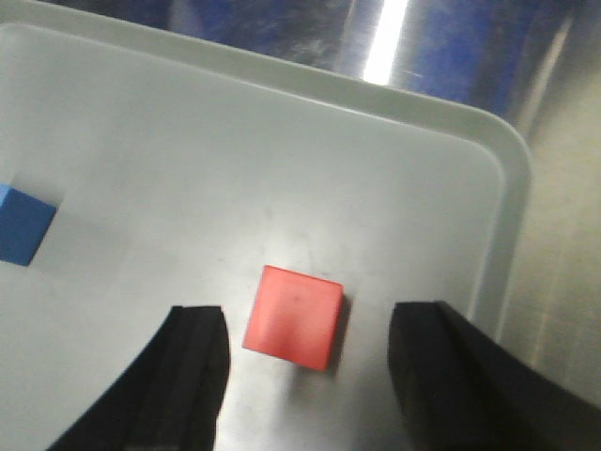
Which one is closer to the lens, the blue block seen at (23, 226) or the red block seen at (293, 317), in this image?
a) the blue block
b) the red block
b)
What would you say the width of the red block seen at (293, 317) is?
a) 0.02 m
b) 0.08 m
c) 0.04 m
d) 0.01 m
c)
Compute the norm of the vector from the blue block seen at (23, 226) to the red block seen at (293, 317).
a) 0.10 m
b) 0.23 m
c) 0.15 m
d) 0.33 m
c)
